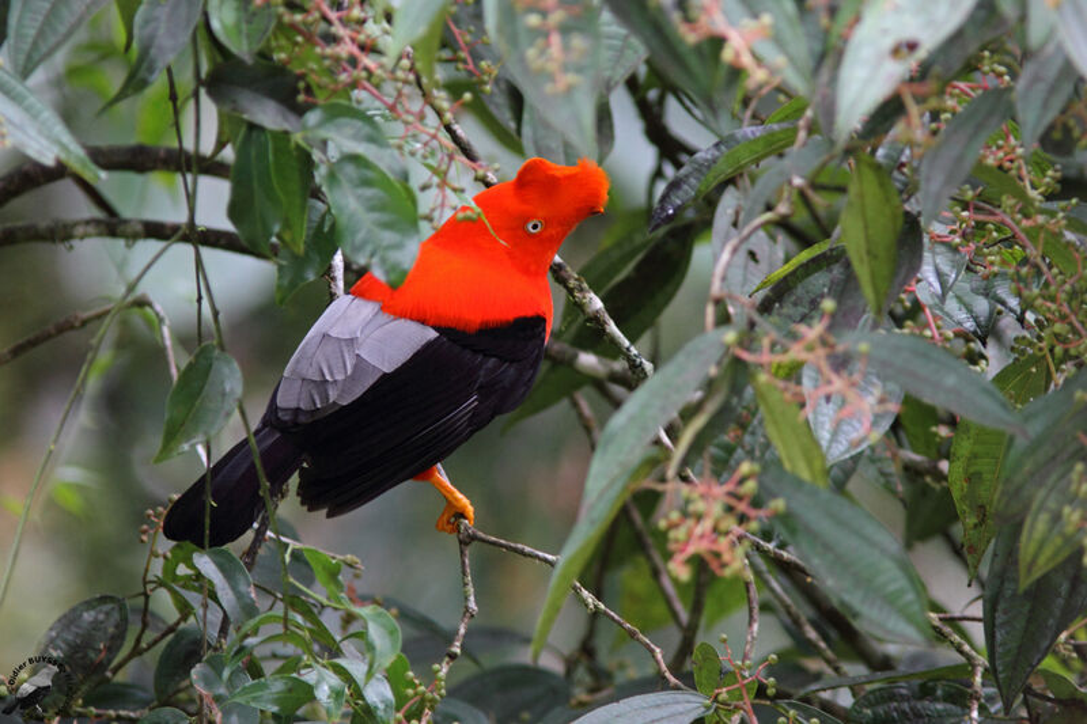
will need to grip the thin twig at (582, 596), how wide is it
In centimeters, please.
It measures about 0.5 centimetres.
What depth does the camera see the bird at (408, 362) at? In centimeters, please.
Looks like 101.6 centimetres.
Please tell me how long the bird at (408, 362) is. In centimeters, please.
About 33.3 centimetres, I think.
